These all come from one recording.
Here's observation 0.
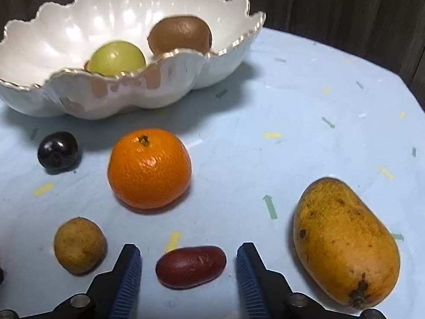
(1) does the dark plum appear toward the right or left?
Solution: left
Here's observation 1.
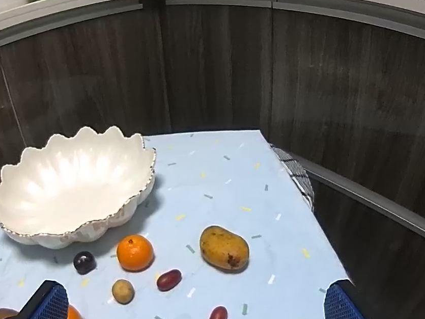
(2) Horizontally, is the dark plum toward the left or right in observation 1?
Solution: left
